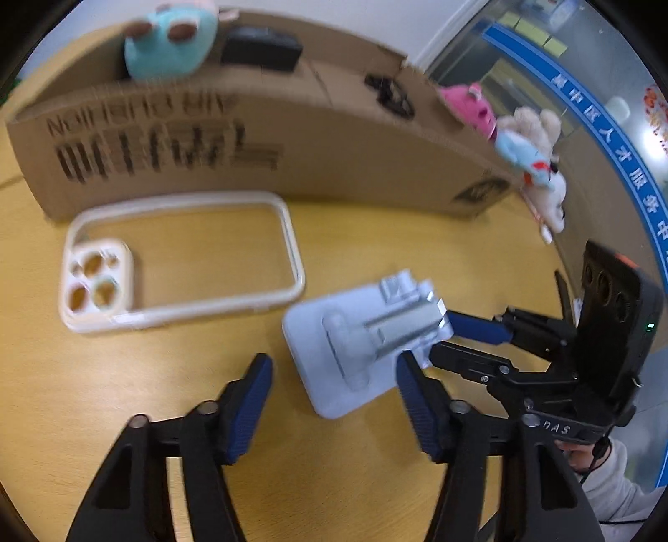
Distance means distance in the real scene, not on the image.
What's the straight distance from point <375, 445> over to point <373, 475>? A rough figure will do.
~21 mm
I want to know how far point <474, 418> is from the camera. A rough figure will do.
~65 mm
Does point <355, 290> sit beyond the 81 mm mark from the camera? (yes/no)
Yes
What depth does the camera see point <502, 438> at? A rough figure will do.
~59 mm
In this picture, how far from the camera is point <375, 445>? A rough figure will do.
~135 mm
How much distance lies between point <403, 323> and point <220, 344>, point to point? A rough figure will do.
~106 mm
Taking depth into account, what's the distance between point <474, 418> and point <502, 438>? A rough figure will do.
~13 mm
